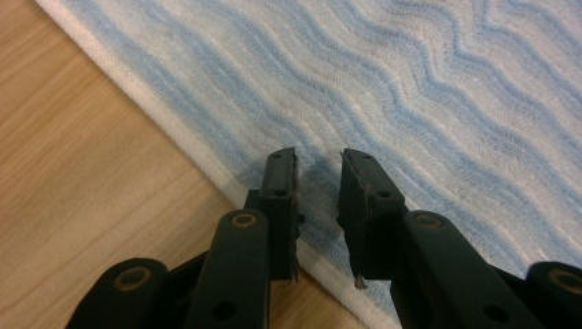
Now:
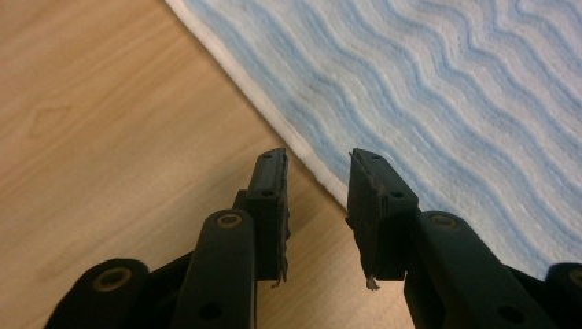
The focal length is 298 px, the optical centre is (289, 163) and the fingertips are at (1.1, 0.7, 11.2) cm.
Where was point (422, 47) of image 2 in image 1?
[399, 61]
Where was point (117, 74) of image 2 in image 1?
[1, 105]
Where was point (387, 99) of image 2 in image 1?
[361, 134]
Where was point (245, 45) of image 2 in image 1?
[175, 85]
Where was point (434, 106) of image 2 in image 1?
[420, 134]
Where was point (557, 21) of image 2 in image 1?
[556, 9]
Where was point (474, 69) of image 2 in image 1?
[463, 80]
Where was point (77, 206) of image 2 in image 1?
out of view
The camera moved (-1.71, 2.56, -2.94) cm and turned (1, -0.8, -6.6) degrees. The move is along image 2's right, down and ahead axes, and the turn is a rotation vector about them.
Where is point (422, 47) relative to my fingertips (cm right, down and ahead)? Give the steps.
In image 1: (399, 61)
Lens distortion: small
With the camera's turn undone = (399, 61) rotated by (-1, 0.8, 6.6) degrees = (414, 80)
Parallax in y = 80 - 47 = 33 px
Pixels from centre = 80 - 163 = -83 px
Depth = (focal length * move down - pixels from centre * move ahead) / parallax = (298 * 2.56 - (-83) * (-2.94)) / 33 = (762.88 - 244.02) / 33 = 518.86 / 33 = 15.7 cm
Right of the camera = (x - centre x) * depth / focal length = (422 - 289) * 15.7 / 298 = 7.0 cm
Down from the camera = (y - centre y) * depth / focal length = (47 - 163) * 15.7 / 298 = -6.1 cm
Offset = (right, down, depth) - fingertips = (7.0, -6.1, 15.7) - (1.1, 0.7, 11.2) = (5.9, -6.8, 4.5) cm
If I closed now, would that point be between the fingertips? no
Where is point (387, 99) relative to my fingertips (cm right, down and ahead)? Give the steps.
In image 1: (361, 134)
Lens distortion: small
With the camera's turn undone = (361, 134) rotated by (-1, 0.8, 6.6) degrees = (368, 148)
Parallax in y = 148 - 99 = 49 px
Pixels from centre = 148 - 163 = -15 px
Depth = (focal length * move down - pixels from centre * move ahead) / parallax = (298 * 2.56 - (-15) * (-2.94)) / 49 = (762.88 - 44.1) / 49 = 718.78 / 49 = 14.7 cm
Right of the camera = (x - centre x) * depth / focal length = (387 - 289) * 14.7 / 298 = 4.8 cm
Down from the camera = (y - centre y) * depth / focal length = (99 - 163) * 14.7 / 298 = -3.2 cm
Offset = (right, down, depth) - fingertips = (4.8, -3.2, 14.7) - (1.1, 0.7, 11.2) = (3.7, -3.9, 3.5) cm
If I closed now, would that point be between the fingertips? no
